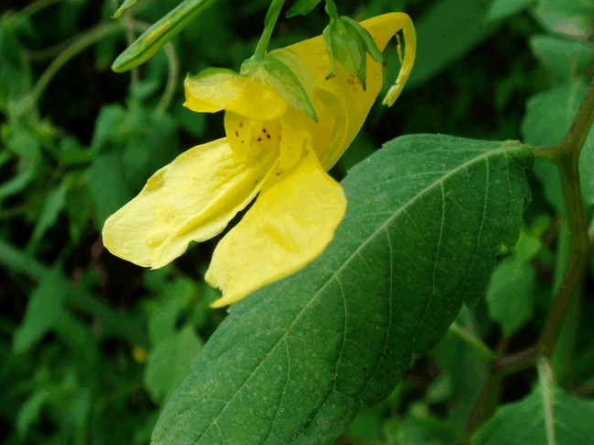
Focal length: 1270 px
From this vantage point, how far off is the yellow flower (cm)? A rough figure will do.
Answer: 13 cm
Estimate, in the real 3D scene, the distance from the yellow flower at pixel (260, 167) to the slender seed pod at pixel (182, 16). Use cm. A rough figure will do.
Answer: 2 cm
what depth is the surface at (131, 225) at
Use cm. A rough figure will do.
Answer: 13 cm
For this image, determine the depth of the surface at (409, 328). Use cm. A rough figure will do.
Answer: 13 cm
